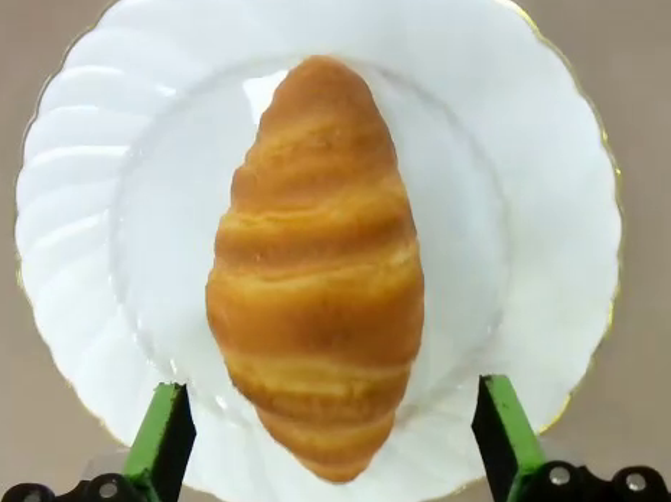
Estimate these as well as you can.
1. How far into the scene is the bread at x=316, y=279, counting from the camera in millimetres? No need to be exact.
140 mm.
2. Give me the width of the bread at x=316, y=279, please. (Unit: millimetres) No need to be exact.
64 mm.
